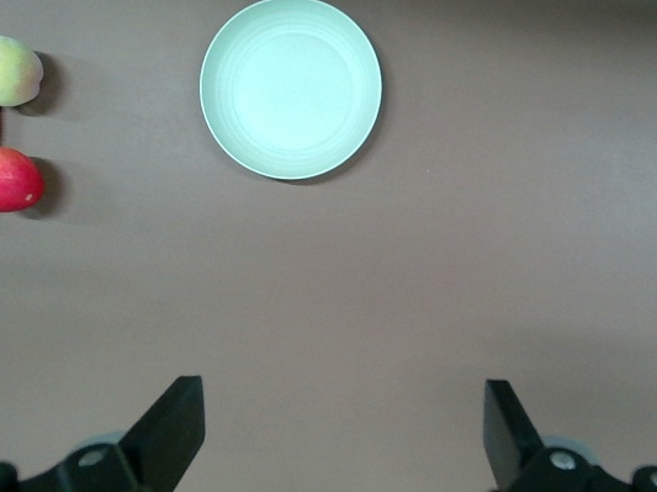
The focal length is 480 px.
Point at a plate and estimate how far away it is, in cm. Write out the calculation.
Pixel: (291, 84)
Opposite edges: (226, 23), (354, 151)
Size in the image = √((354 − 226)² + (151 − 23)²) = 181 px
Real size ≈ 22.6 cm
Depth = focal length × real size / size in the image = 480 × 22.6 / 181 = 59.9 cm
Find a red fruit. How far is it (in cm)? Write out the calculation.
Pixel: (11, 175)
Opposite edges: (13, 149), (13, 210)
Size in the image = 210 − 149 = 61 px
Real size ≈ 7.4 cm
Depth = focal length × real size / size in the image = 480 × 7.4 / 61 = 58.2 cm
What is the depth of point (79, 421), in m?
0.637
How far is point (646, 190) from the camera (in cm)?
61.1
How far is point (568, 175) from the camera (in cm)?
61.2
